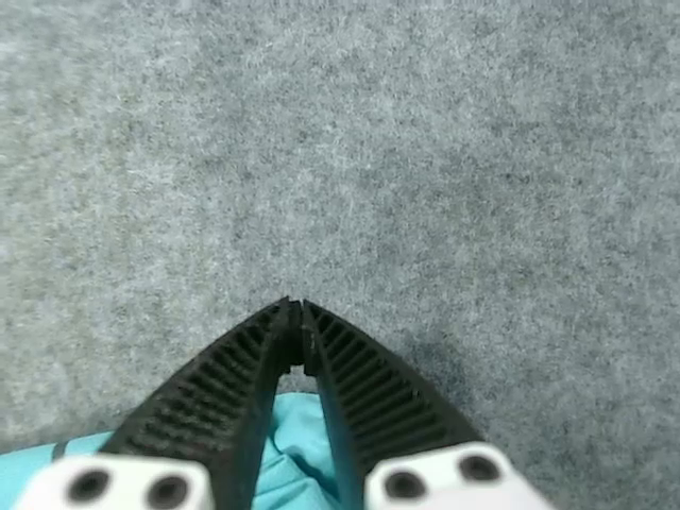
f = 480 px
Input: How far is point [215, 132] from where the picture was taken in mm?
Output: 173 mm
Input: Give the depth of point [623, 99] relative to the camera. In mm, please.
Output: 174 mm
Input: What's the depth to point [23, 299] in mm?
Output: 171 mm
Input: How far away from the viewer does point [17, 39] sit in mm?
Output: 177 mm
Input: Is it point [298, 379] or point [377, 445] that's farther from the camera?
Output: point [298, 379]
Input: Looking at this photo, what's the depth of point [624, 31] in mm?
Output: 176 mm
